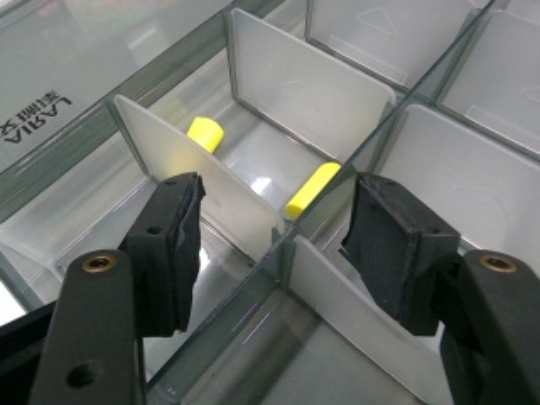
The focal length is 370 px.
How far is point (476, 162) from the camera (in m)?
0.09
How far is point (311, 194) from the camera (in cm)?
11.4
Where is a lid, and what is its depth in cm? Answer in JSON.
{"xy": [5, 66], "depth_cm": 16.9}
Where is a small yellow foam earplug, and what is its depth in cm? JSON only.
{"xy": [205, 132], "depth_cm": 13.2}
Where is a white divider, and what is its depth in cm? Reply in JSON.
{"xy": [240, 215], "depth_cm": 9.3}
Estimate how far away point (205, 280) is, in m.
0.12
